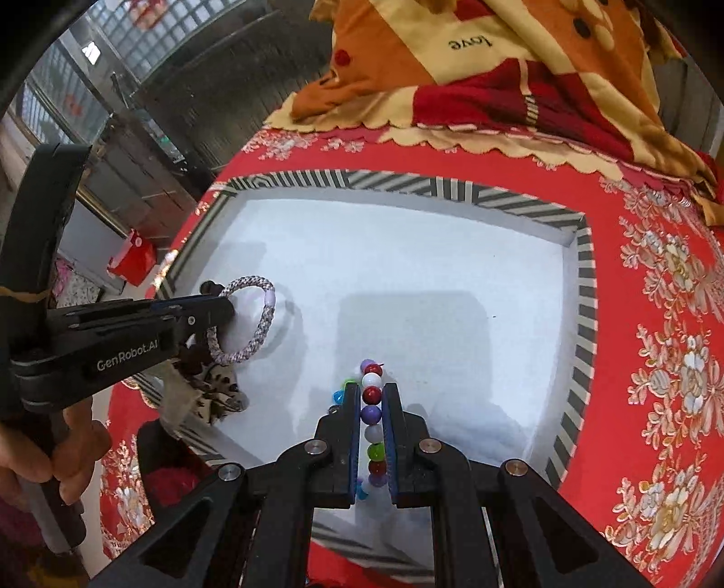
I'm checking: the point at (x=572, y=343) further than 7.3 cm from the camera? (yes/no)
Yes

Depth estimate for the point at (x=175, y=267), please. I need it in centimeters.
22.6 cm

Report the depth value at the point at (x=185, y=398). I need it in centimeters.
15.2 cm

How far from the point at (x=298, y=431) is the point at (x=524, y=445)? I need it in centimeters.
13.6 cm

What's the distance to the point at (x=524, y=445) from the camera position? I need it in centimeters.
12.6 cm

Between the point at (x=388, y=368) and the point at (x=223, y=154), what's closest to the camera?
The point at (x=388, y=368)

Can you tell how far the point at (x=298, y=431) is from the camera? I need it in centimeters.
16.3 cm

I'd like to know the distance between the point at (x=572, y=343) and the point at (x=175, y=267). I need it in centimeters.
32.6 cm

